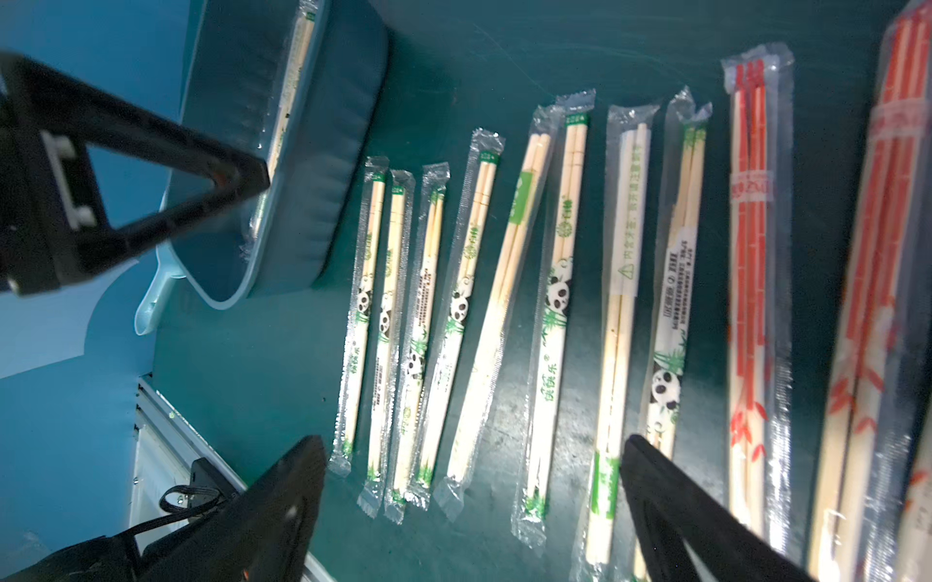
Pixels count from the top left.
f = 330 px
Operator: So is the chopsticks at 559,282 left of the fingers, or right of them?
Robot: From what I can see, right.
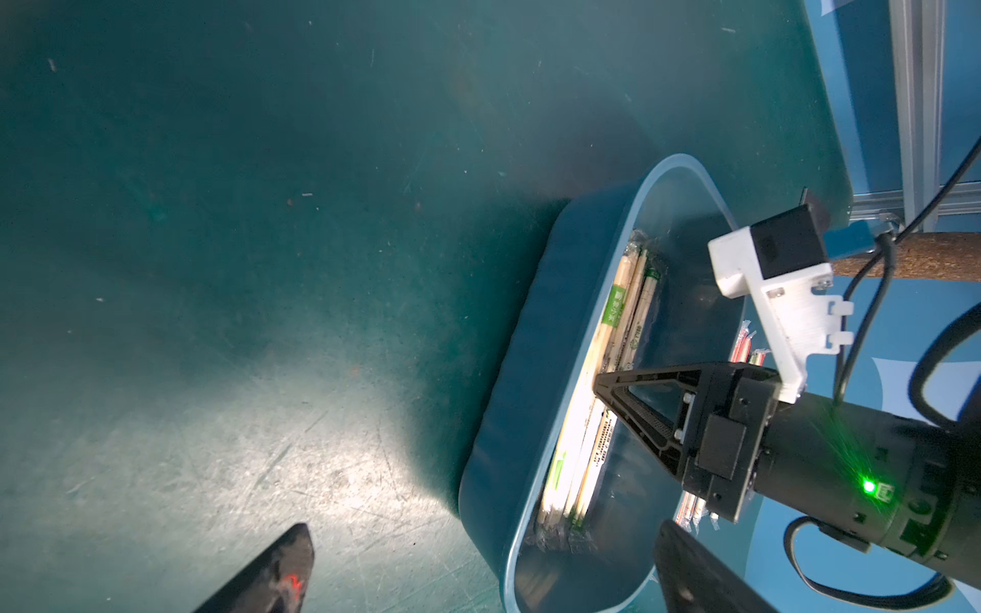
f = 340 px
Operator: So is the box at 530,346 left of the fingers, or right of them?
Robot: From what I can see, right.
